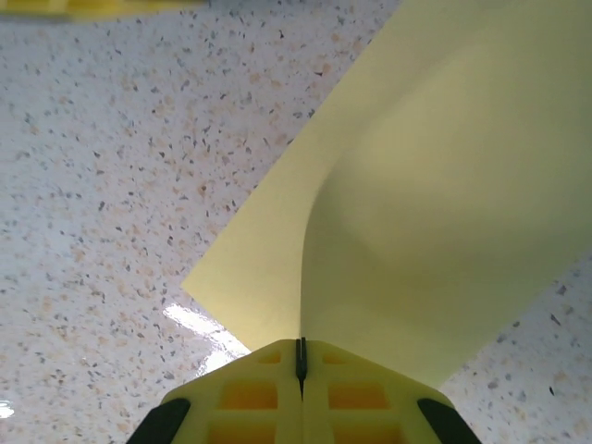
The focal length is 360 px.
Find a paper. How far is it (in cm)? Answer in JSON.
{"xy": [453, 205], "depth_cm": 12.6}
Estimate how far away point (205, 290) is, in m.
0.15
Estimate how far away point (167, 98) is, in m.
0.15
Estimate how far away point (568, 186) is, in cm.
11.9
